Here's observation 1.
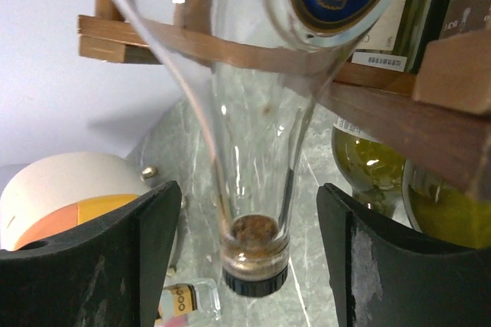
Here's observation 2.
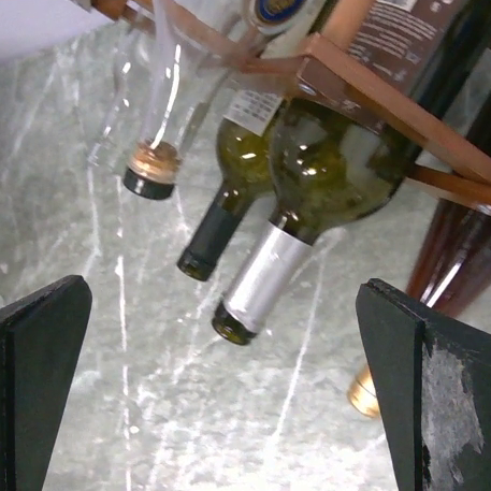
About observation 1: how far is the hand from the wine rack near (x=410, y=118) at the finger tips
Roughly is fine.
Roughly 11 cm
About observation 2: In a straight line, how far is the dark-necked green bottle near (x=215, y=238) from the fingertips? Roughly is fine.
Roughly 20 cm
